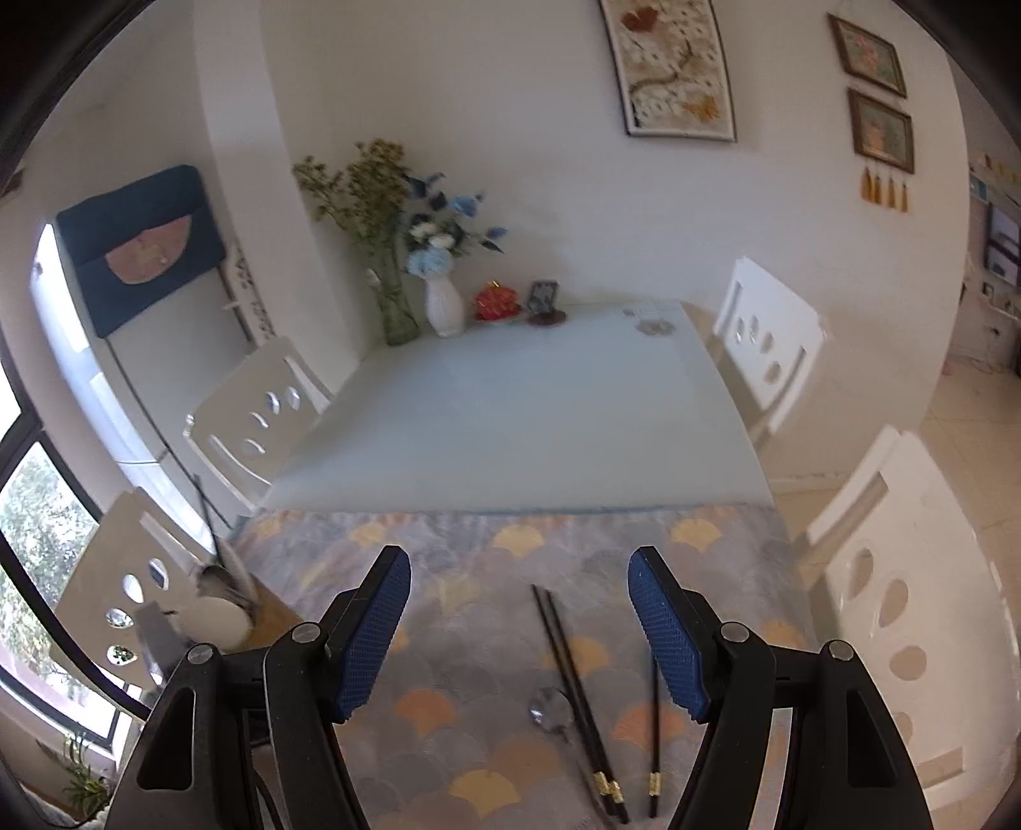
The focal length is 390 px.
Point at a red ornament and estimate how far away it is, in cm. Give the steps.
Pixel: (494, 304)
Endpoints: (474, 305), (517, 296)
Span in the image = sqrt((517 - 474)^2 + (305 - 296)^2) = 44 px
Actual span ≈ 10.4 cm
Depth = focal length * actual span / span in the image = 390 * 10.4 / 44 = 92.2 cm
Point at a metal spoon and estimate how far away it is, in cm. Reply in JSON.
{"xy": [551, 710], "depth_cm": 28.6}
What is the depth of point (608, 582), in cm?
37.0
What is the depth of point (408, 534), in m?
0.463
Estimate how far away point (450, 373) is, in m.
0.778
